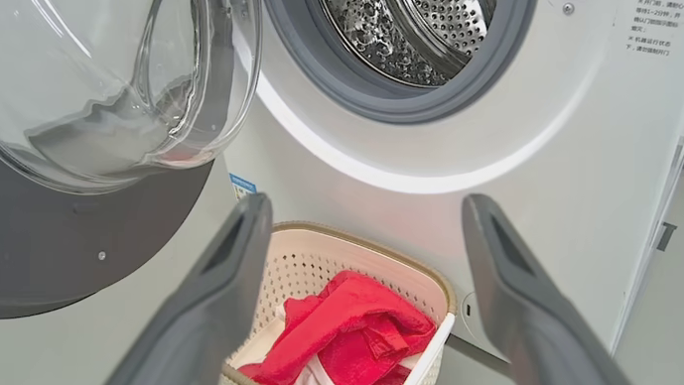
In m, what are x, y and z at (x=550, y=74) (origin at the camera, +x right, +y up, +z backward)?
(0.167, 0.094, -0.389)

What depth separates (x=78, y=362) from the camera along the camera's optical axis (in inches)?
25.23

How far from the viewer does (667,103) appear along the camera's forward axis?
33.3 centimetres

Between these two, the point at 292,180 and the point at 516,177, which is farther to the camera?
the point at 292,180

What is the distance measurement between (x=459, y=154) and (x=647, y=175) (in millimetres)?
164

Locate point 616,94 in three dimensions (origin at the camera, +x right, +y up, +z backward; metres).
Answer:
(0.199, 0.071, -0.349)

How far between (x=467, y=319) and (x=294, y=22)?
39.3 centimetres

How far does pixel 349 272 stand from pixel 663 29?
38.3cm

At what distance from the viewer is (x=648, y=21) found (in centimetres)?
31.7

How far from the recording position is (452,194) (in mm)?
480

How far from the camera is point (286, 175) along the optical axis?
24.91 inches

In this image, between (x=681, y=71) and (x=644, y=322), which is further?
(x=644, y=322)

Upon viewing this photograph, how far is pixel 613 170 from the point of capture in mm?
375

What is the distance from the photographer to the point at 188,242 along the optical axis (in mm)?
836

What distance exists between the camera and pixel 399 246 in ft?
1.838

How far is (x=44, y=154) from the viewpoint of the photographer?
0.300 meters

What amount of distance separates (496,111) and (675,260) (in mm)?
478

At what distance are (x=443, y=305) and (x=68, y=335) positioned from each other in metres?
0.532

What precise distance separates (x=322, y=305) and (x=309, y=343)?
5.1 centimetres

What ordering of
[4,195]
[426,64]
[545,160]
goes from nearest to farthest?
[4,195]
[545,160]
[426,64]

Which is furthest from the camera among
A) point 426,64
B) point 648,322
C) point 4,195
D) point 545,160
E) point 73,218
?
point 648,322

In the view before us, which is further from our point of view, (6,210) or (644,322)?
(644,322)

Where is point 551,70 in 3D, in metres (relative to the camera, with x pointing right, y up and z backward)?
(0.167, 0.097, -0.388)
